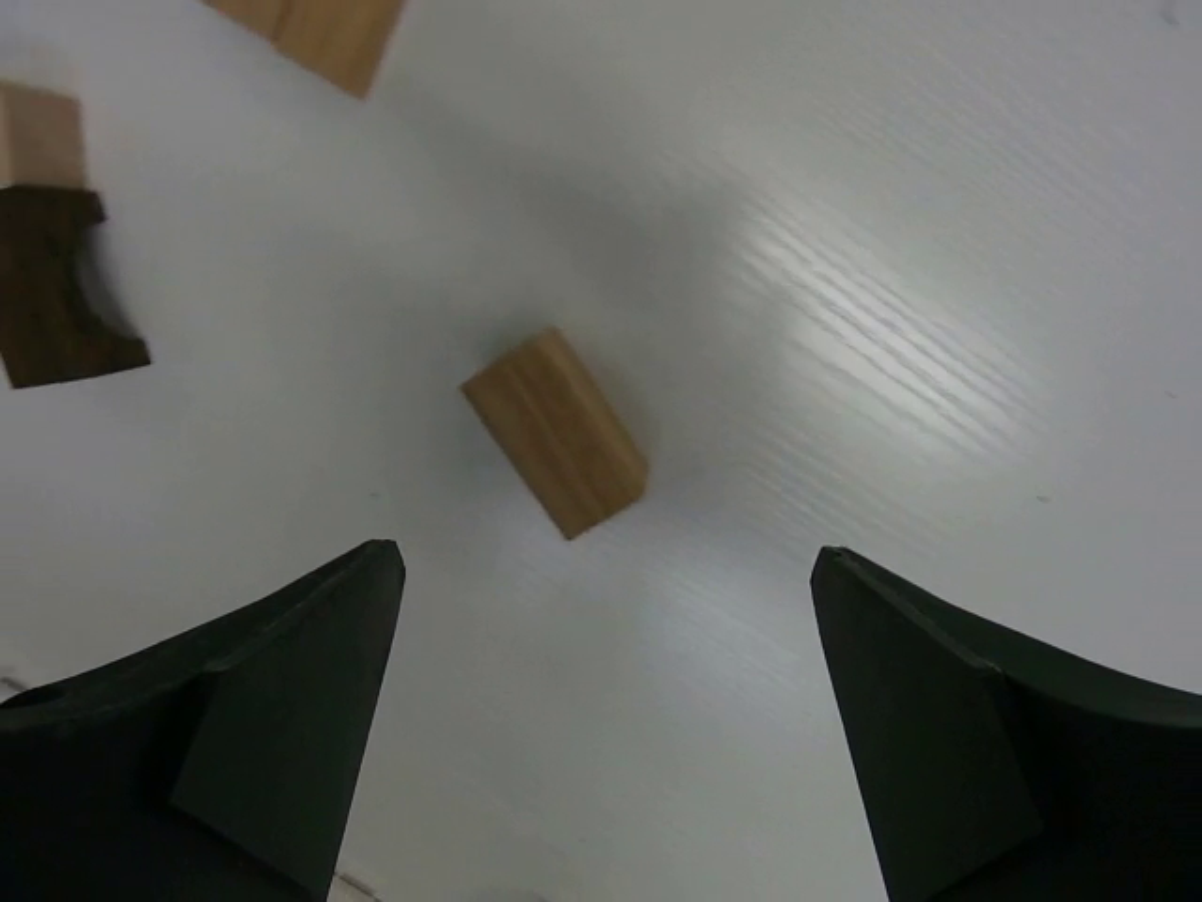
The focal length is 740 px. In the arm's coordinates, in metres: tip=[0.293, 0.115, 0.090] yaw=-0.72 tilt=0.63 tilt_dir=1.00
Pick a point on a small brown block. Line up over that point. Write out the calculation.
Small brown block: pixel (536, 399)
Going straight down, the gripper lands at: (632, 468)
Gap right in the picture ≈ -0.028 m
Gap up in the picture ≈ 0.022 m
Picture right, in the arm's axes = (cos(yaw), sin(yaw)) = (cos(-0.72), sin(-0.72)) = (0.752, -0.659)
Picture up, in the arm's axes = (-sin(yaw), cos(yaw)) = (0.659, 0.752)
Move = gap right × picture right + gap up × picture up = -0.028 × (0.752, -0.659) + 0.022 × (0.659, 0.752) = (-0.007, 0.035) m
Goal = tip + move = (0.293, 0.115) + (-0.007, 0.035) = (0.286, 0.150) m
Distance to move = √((-0.007)² + 0.035²) = 0.036 m
Lined up before moving (within 0.02 m)? 0.036 ≥ 0.02, so no
